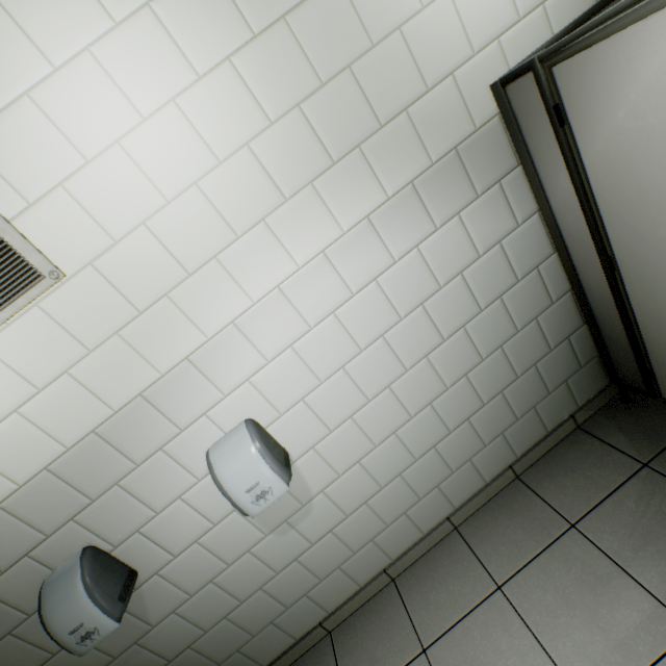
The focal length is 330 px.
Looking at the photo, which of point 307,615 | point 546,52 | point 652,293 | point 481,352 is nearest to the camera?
point 546,52

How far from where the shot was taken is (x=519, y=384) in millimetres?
1929

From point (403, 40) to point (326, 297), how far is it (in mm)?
1064

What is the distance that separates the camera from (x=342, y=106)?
52.4 inches

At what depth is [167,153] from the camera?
48.4 inches

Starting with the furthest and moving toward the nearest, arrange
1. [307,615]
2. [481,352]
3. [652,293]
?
[307,615]
[481,352]
[652,293]

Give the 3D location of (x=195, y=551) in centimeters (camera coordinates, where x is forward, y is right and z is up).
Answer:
(169, -70, -111)

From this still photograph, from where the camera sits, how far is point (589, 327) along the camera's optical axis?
1.85m

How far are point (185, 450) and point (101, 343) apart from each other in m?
0.59

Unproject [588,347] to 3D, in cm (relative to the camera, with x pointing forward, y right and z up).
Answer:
(198, 152, -8)

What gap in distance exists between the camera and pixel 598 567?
1558mm

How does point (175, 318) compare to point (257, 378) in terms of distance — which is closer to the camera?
point (175, 318)

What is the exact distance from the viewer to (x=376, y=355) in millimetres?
1654

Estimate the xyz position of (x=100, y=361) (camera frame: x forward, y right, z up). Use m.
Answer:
(1.36, -0.95, -0.12)

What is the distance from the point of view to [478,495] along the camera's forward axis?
6.73ft

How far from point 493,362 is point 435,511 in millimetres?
977

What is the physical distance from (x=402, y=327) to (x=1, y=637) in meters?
2.39

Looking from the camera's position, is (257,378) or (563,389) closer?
(257,378)

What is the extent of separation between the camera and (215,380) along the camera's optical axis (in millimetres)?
1492

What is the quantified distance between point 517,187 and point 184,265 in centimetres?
157

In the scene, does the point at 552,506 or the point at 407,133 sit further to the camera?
the point at 552,506

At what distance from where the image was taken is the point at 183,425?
1.51 metres

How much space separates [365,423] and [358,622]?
4.23 feet
